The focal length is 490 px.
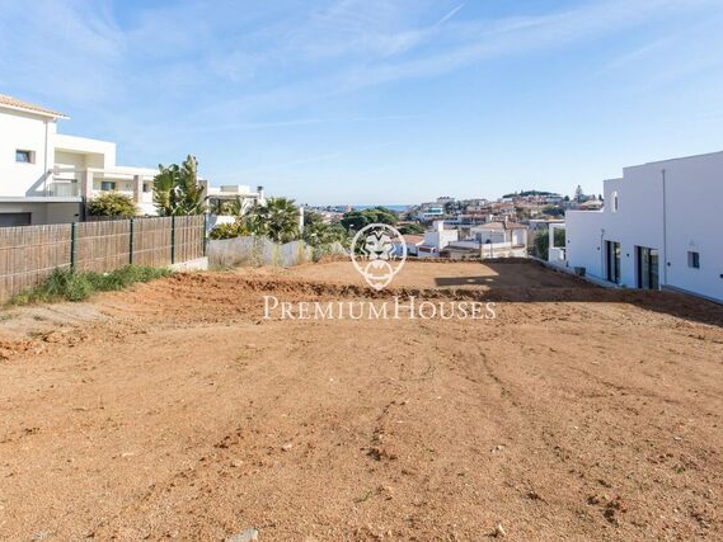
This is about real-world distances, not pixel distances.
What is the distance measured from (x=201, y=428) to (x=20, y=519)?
1.79m

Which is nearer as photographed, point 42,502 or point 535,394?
point 42,502

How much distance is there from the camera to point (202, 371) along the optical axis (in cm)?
718

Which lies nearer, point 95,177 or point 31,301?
point 31,301

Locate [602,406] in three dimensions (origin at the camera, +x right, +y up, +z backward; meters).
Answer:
(2.81, -1.58, -5.62)

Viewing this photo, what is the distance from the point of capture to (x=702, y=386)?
21.0 feet

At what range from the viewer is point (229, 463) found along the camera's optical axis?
4.24m

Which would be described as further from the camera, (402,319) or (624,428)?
(402,319)

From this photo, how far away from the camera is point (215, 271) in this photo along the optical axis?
64.9ft

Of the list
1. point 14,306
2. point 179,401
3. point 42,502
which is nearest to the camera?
point 42,502

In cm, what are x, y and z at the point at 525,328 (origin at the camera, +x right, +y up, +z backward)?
(359, -125, -1062)

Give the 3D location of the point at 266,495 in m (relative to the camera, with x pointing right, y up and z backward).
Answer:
(-0.71, -1.68, -3.69)

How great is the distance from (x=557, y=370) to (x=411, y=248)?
55538mm

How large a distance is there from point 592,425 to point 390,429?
2.10 meters

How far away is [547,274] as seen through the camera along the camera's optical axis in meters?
25.9

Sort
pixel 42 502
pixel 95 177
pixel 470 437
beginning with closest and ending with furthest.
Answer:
pixel 42 502
pixel 470 437
pixel 95 177

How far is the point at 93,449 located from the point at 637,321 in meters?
11.4

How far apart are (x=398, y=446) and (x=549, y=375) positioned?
11.2 feet

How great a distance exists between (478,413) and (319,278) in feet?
49.0

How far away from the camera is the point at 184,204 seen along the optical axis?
21.7 m

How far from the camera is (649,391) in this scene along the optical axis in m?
6.19

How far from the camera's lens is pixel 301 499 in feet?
11.9

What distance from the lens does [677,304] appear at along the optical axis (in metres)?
13.8
